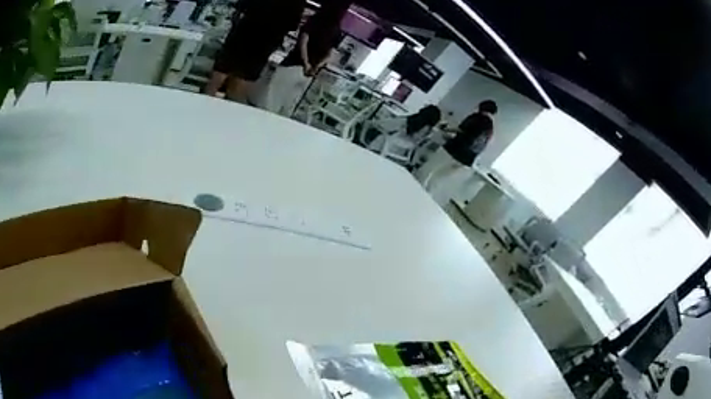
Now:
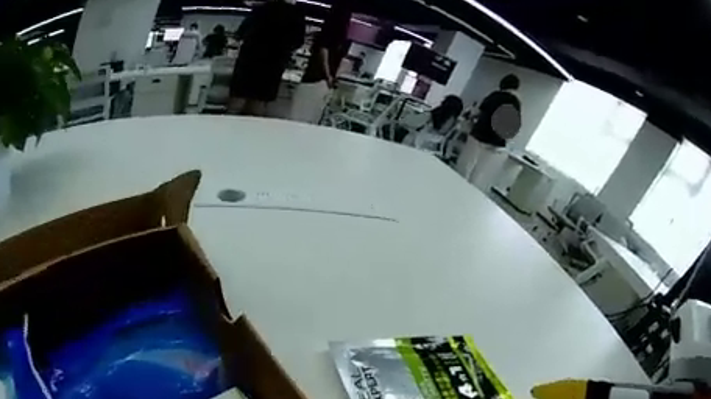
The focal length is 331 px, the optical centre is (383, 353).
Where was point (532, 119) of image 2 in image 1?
[504, 138]
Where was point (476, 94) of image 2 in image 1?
[455, 106]
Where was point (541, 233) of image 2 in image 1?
[492, 250]
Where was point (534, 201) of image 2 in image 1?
[490, 218]
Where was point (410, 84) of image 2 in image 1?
[393, 87]
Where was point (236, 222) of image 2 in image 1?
[213, 237]
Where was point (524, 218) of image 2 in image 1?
[477, 234]
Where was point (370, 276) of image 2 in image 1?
[343, 317]
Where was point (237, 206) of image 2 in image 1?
[215, 217]
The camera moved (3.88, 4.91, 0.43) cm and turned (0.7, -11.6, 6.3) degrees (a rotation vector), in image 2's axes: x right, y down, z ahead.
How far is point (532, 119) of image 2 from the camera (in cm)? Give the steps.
Match in image 1: (504, 138)
Lens distortion: too large to triangulate
Estimated depth: about 420.7 cm
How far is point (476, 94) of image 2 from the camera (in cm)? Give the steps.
Match in image 1: (455, 106)
Lens distortion: too large to triangulate
Estimated depth: about 467.4 cm
